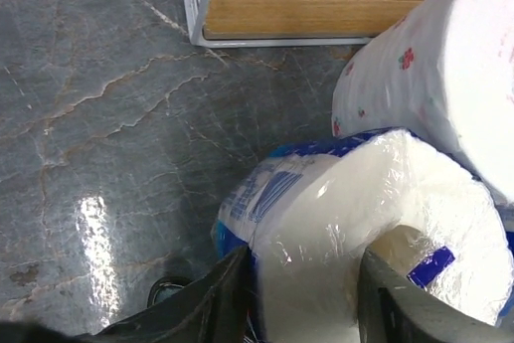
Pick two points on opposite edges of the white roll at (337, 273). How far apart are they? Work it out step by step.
Real span ≈ 9.3 cm
Endpoints: (263, 333), (467, 172)
Apparent span = sqrt((467 - 263)^2 + (333 - 172)^2) = 260 px
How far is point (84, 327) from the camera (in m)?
0.210
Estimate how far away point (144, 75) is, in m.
0.214
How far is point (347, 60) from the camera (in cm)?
25.3
